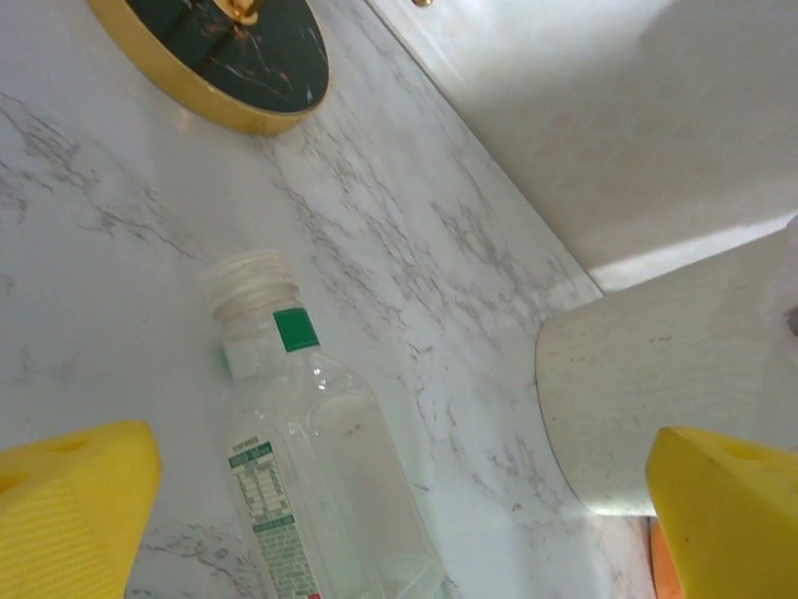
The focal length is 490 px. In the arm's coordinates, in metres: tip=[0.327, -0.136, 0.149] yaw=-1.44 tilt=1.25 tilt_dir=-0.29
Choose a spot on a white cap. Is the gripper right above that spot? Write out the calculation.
White cap: pixel (251, 281)
Where the gripper would land: (102, 503)
Offset right in the picture ≈ 0.020 m
Offset up in the picture ≈ 0.089 m
Picture right, in the arm's axes = (cos(yaw), sin(yaw)) = (cos(-1.44), sin(-1.44)) = (0.130, -0.991)
Picture up, in the arm's axes = (-sin(yaw), cos(yaw)) = (0.991, 0.130)
Move = offset right * picture right + offset up * picture up = 0.020 * (0.130, -0.991) + 0.089 * (0.991, 0.130) = (0.091, -0.008) m
New position = tip + move = (0.327, -0.136) + (0.091, -0.008) = (0.418, -0.144) m
Length of the move = sqrt(0.091^2 + (-0.008)^2) = 0.091 m
Lined up (within 0.02 m)? 0.091 >= 0.02, so no
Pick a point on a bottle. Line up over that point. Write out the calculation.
Bottle: pixel (333, 529)
Where the gripper would land: (102, 503)
Offset right in the picture ≈ 0.062 m
Offset up in the picture ≈ -0.005 m
Picture right, in the arm's axes = (cos(yaw), sin(yaw)) = (cos(-1.44), sin(-1.44)) = (0.130, -0.991)
Picture up, in the arm's axes = (-sin(yaw), cos(yaw)) = (0.991, 0.130)
Move = offset right * picture right + offset up * picture up = 0.062 * (0.130, -0.991) + (-0.005) * (0.991, 0.130) = (0.003, -0.062) m
New position = tip + move = (0.327, -0.136) + (0.003, -0.062) = (0.330, -0.198) m
Length of the move = sqrt(0.003^2 + (-0.062)^2) = 0.062 m
Lined up to begin with (within 0.02 m)? 0.062 >= 0.02, so no
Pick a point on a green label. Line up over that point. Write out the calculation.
Green label: pixel (294, 325)
Where the gripper would land: (102, 503)
Offset right in the picture ≈ 0.040 m
Offset up in the picture ≈ 0.073 m
Picture right, in the arm's axes = (cos(yaw), sin(yaw)) = (cos(-1.44), sin(-1.44)) = (0.130, -0.991)
Picture up, in the arm's axes = (-sin(yaw), cos(yaw)) = (0.991, 0.130)
Move = offset right * picture right + offset up * picture up = 0.040 * (0.130, -0.991) + 0.073 * (0.991, 0.130) = (0.078, -0.030) m
New position = tip + move = (0.327, -0.136) + (0.078, -0.030) = (0.405, -0.166) m
Length of the move = sqrt(0.078^2 + (-0.030)^2) = 0.084 m
Lined up to begin with (within 0.02 m)? 0.084 >= 0.02, so no
